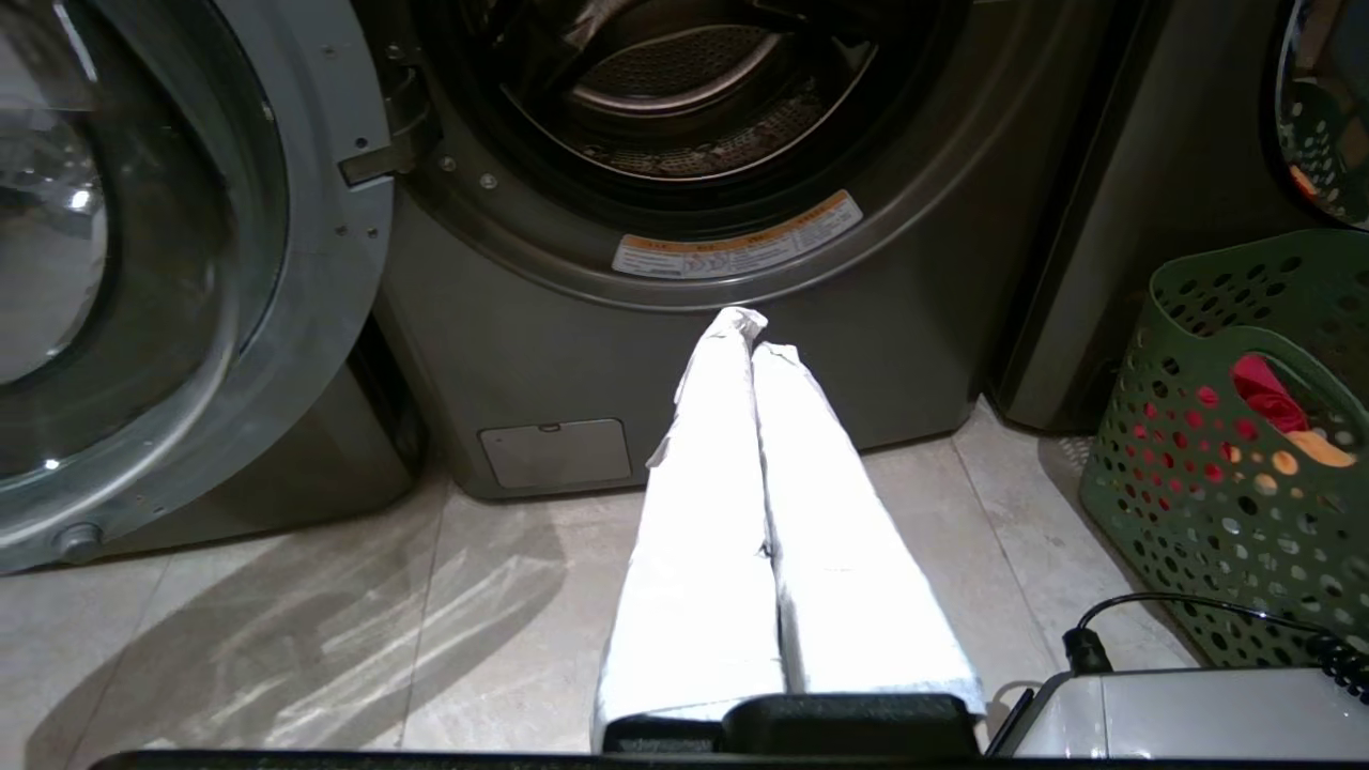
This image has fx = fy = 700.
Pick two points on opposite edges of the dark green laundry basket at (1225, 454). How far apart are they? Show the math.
Real size ~ 32.8 cm
Edge pixels: (1225, 249), (1225, 599)
Size in pixels = 599 - 249 = 350 px
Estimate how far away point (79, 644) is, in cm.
75.8
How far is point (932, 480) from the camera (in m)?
0.84
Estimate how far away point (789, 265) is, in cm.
66.5
